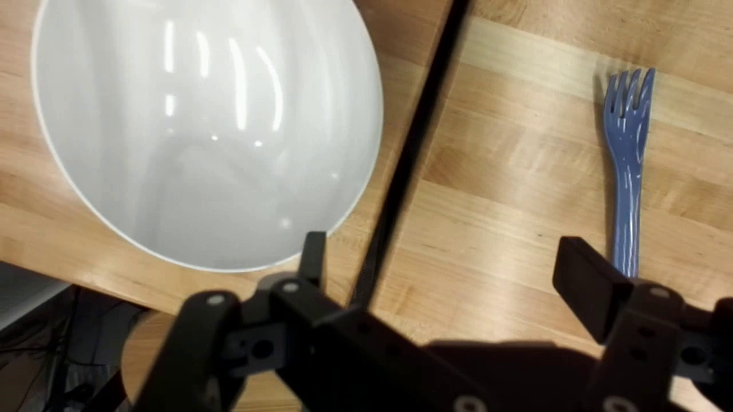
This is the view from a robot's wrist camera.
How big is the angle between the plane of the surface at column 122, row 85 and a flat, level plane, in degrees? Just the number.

54

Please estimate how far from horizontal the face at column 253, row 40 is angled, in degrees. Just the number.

14

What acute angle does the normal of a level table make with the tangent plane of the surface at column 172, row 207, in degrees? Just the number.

29

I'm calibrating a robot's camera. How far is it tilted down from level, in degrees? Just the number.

70

